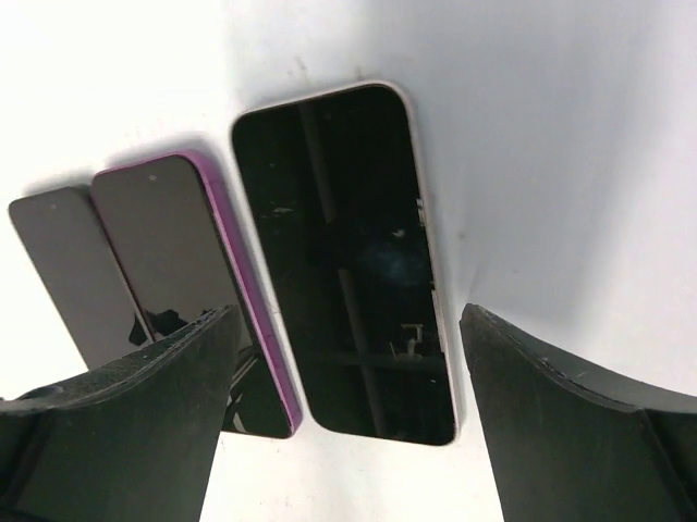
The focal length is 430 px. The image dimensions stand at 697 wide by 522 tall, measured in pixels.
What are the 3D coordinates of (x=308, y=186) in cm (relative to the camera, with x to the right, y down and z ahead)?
(-1.6, -2.8, 15.5)

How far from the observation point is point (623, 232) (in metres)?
0.13

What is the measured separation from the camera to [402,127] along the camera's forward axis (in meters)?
0.14

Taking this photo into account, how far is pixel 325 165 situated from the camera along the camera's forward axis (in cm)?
14.9

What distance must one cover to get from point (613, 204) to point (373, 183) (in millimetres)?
75

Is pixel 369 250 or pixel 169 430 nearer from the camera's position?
pixel 169 430

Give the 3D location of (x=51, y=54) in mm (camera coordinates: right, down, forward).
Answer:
(-133, -93, 186)

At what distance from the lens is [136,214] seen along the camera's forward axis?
192mm

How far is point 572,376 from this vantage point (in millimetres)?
83

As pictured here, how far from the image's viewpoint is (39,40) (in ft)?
0.61

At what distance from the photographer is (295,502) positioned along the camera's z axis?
244 millimetres

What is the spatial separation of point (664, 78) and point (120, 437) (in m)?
0.15

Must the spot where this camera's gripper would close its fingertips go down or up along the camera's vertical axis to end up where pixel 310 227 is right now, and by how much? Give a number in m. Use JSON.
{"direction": "up", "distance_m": 0.031}

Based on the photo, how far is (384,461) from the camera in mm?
204

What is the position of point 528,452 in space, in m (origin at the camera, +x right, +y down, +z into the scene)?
(0.039, 0.042, 0.093)

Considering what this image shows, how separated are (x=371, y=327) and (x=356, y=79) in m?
0.09

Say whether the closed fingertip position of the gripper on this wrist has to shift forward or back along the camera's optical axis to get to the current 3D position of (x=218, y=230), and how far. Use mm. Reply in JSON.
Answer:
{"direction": "forward", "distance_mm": 27}

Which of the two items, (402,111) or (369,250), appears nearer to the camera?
(402,111)

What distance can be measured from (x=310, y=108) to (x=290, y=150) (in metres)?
0.02

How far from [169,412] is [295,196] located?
0.295 ft

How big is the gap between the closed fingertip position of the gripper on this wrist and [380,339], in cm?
2.7

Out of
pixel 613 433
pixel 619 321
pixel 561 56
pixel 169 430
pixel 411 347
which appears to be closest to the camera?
pixel 613 433

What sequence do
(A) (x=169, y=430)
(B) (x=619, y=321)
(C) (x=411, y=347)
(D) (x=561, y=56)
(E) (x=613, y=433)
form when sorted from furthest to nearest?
(C) (x=411, y=347) > (B) (x=619, y=321) > (D) (x=561, y=56) > (A) (x=169, y=430) > (E) (x=613, y=433)

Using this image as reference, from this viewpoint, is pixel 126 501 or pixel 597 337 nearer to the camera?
pixel 126 501

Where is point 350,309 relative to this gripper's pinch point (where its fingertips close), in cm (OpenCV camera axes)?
(0.0, 0.1, 2.0)

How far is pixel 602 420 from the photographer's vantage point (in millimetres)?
65

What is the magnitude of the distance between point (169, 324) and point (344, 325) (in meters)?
0.10
